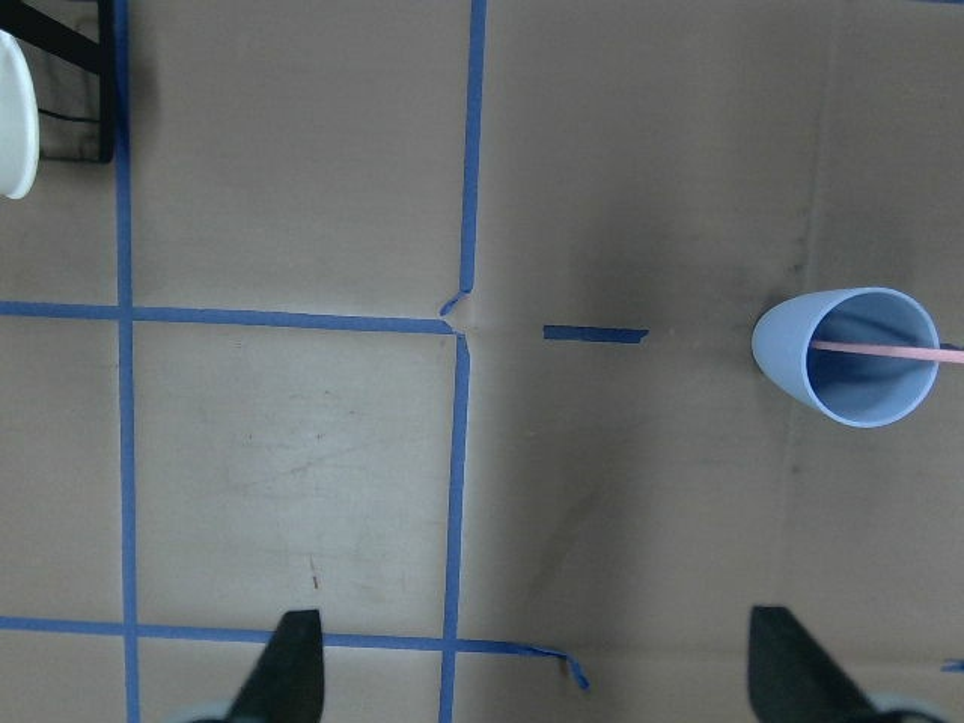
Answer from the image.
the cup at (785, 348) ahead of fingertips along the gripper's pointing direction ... 26.9 centimetres
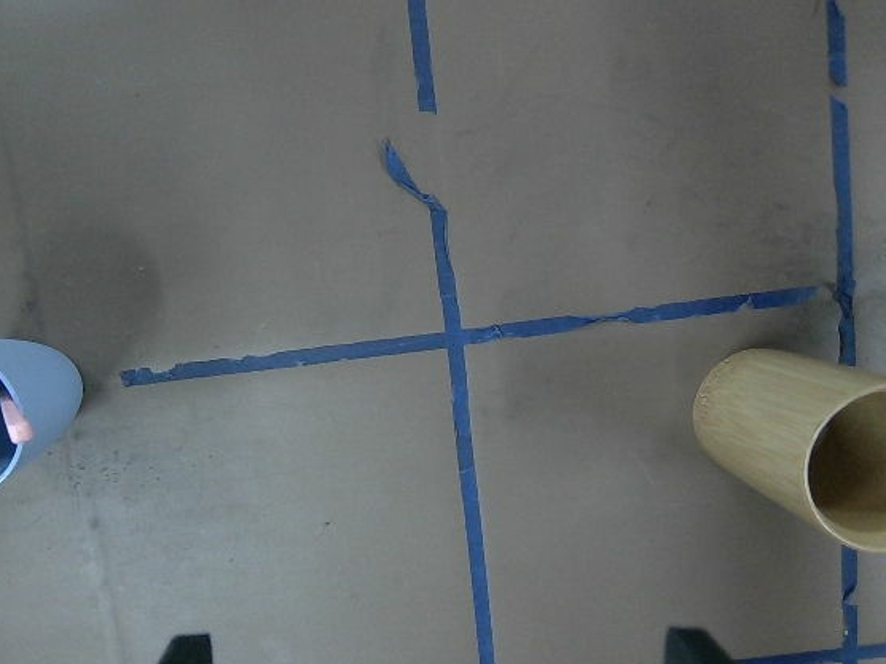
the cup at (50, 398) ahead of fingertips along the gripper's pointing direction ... 24.0 centimetres
